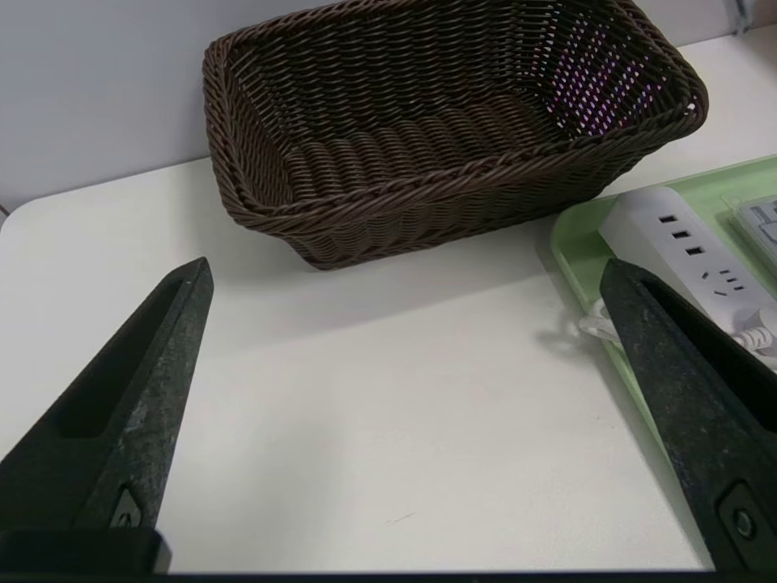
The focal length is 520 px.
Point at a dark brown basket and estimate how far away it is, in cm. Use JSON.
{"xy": [421, 120], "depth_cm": 45.2}
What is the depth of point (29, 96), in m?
0.39
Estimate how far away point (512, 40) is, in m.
0.43
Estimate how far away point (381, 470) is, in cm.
30.3
